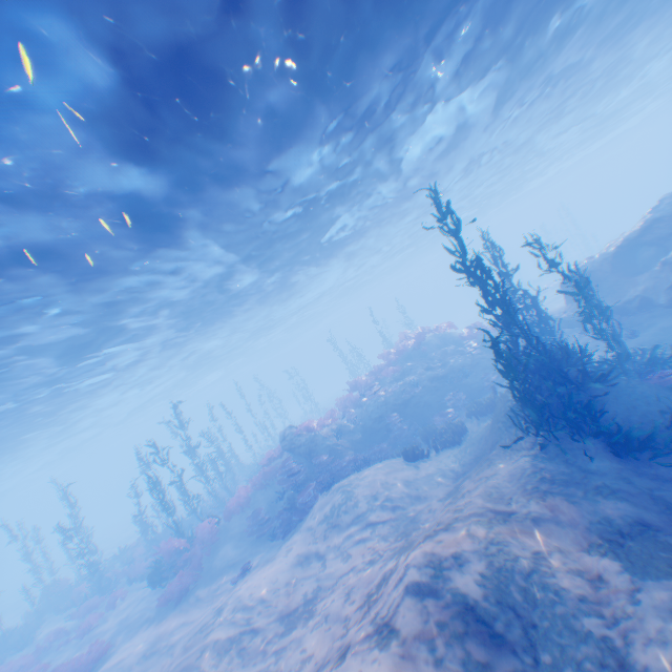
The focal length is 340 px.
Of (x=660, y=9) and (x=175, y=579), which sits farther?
(x=660, y=9)

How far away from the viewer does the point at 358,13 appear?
7867 mm

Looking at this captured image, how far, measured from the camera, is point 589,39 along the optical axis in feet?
50.6

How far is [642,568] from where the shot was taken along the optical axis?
4434 mm

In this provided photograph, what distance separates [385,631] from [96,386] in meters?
28.4

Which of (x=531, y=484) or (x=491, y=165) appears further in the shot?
(x=491, y=165)

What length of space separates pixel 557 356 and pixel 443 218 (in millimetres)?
5584

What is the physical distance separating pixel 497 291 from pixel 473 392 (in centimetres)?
1034

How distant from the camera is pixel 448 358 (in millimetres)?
20281

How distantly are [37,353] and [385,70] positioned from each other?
59.7 ft

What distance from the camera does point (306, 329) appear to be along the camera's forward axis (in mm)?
69000

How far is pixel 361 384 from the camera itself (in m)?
23.0

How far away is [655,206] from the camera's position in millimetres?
14867

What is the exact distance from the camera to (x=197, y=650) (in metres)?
8.80

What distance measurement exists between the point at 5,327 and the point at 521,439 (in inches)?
680

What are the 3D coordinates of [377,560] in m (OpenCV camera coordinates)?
(1.03, 5.55, 8.32)

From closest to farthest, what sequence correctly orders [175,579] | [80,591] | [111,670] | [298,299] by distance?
[111,670], [175,579], [80,591], [298,299]

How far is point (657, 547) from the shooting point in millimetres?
4816

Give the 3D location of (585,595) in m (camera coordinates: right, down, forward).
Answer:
(3.19, 3.33, 4.30)

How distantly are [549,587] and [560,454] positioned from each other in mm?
3913

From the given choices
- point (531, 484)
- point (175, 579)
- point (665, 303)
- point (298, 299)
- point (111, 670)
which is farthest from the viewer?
point (298, 299)

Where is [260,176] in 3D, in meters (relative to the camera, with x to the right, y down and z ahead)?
(-2.64, -5.60, 11.82)
